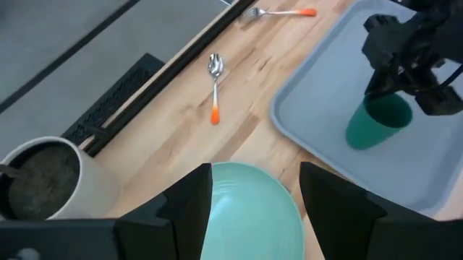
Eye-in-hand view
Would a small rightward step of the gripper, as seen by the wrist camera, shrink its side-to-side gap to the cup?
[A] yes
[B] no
A
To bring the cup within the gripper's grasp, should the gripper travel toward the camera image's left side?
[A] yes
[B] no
B
